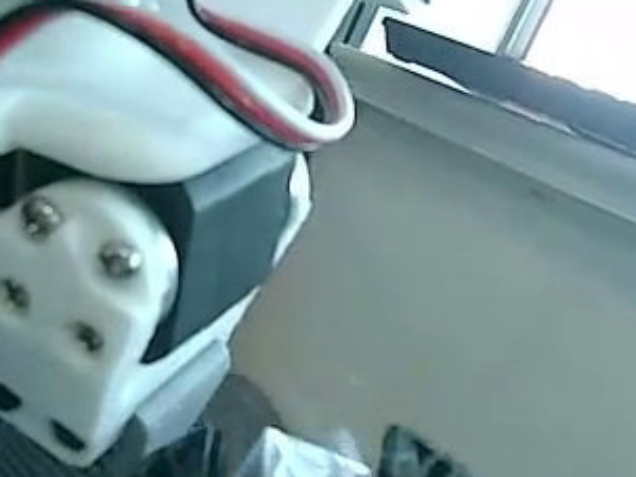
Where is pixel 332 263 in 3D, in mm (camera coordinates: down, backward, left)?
(19, -715, -11)

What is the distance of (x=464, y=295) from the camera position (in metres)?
0.61

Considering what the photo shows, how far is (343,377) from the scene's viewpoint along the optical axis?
0.68 m

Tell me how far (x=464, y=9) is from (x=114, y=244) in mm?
745

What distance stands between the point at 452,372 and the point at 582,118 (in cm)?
18.0

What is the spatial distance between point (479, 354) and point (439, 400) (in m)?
0.04

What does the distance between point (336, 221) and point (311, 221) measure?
0.03 metres

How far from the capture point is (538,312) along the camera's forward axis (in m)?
0.57

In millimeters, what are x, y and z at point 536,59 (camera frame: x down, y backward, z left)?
(-169, -911, -207)

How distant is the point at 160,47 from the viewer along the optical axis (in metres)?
0.14

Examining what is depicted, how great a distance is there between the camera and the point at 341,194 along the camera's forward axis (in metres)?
0.72

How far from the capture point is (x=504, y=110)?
1.886 ft

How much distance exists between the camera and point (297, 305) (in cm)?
73.4

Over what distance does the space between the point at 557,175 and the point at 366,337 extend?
0.19 metres

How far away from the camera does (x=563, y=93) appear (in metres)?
0.54

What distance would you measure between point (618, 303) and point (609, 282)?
0.52 inches

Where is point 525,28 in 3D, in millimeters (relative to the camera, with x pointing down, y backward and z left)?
(-192, -882, -190)

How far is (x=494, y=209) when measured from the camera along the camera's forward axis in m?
0.61
